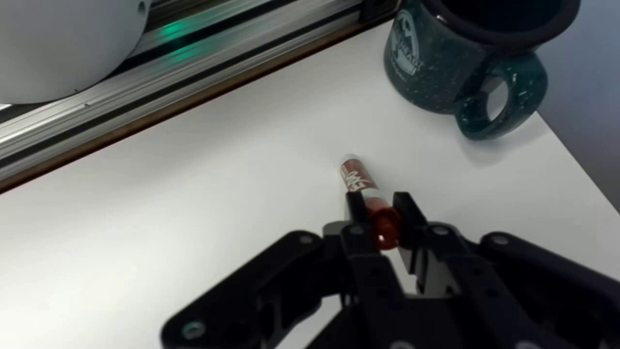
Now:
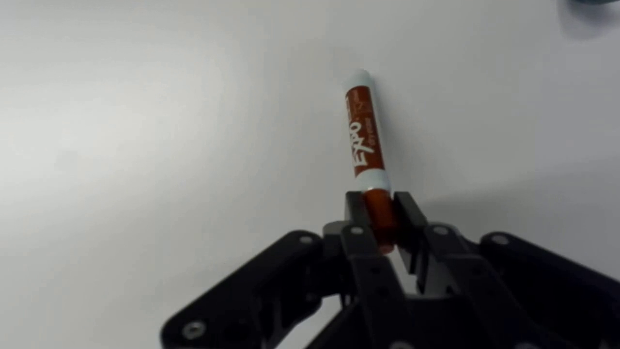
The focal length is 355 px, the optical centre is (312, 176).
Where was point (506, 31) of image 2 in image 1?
[422, 172]
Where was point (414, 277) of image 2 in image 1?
on the gripper
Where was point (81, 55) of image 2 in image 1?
[31, 291]
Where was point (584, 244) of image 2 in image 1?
out of view
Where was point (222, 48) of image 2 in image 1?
[172, 250]
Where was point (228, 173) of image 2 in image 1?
out of view
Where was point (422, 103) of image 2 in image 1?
hidden
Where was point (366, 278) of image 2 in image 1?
on the gripper
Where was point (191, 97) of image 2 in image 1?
[147, 306]
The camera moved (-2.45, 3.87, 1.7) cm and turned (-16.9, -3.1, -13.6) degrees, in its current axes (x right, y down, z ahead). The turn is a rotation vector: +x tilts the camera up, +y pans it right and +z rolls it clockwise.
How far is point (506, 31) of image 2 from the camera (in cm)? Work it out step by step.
Same point in image 1: (422, 172)
Lens distortion: small
Corrected for the turn = (422, 172) rotated by (16.9, 3.1, 13.6) degrees = (459, 94)
Parallax in y = 94 - 31 = 63 px
Pixels from centre = 94 - 176 = -82 px
Depth = (focal length * move down - pixels from centre * move ahead) / parallax = (355 * 3.87 - (-82) * 1.7) / 63 = (1373.85 - (-139.4)) / 63 = 1513.25 / 63 = 24.0 cm
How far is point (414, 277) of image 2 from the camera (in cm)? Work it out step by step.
Same point in image 1: it moves with the camera, so can't triangulate
Estimated depth ≈ 13.4 cm
